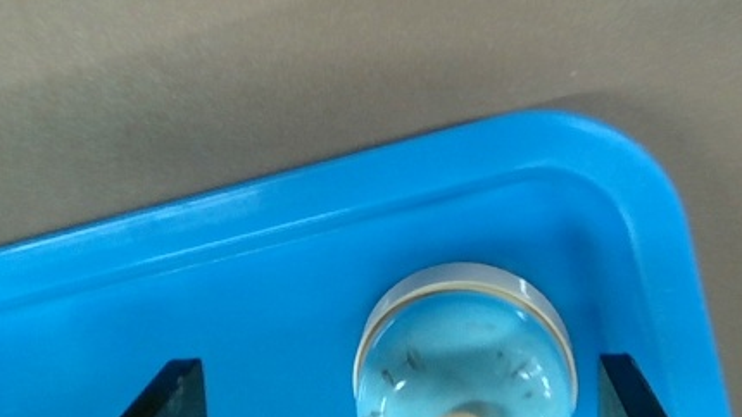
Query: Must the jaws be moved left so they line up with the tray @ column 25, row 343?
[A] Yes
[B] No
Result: [A] Yes
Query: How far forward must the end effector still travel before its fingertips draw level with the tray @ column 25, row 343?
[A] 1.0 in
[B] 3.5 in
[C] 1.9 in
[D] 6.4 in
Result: [C] 1.9 in
